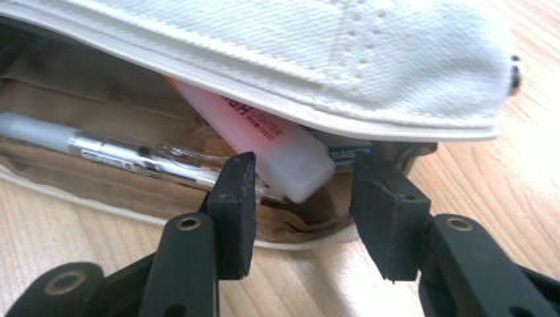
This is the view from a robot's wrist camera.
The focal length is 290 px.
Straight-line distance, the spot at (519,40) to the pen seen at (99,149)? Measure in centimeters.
25.8 cm.
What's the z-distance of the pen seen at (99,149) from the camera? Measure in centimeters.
12.4 cm.
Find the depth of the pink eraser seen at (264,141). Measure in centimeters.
9.8 cm.
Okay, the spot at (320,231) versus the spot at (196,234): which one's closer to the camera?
The spot at (196,234).
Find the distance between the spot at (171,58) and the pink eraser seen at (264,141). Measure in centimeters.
3.8 cm.
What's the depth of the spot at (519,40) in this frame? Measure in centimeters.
19.0 cm.
